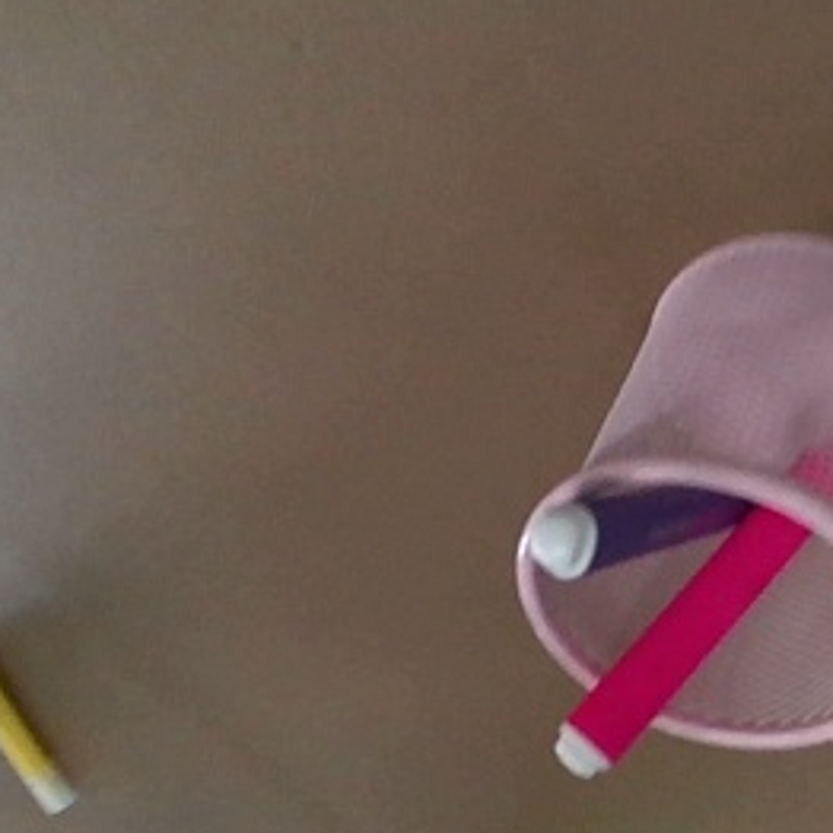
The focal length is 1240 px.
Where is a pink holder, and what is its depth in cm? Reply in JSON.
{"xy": [786, 357], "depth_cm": 28.6}
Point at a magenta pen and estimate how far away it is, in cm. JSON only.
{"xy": [701, 631], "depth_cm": 25.6}
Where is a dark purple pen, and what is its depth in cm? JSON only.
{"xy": [634, 526], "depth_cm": 24.5}
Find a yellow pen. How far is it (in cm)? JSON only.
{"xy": [7, 726], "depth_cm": 64.5}
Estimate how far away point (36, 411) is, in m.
0.467
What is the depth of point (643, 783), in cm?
50.0
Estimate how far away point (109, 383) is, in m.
0.442
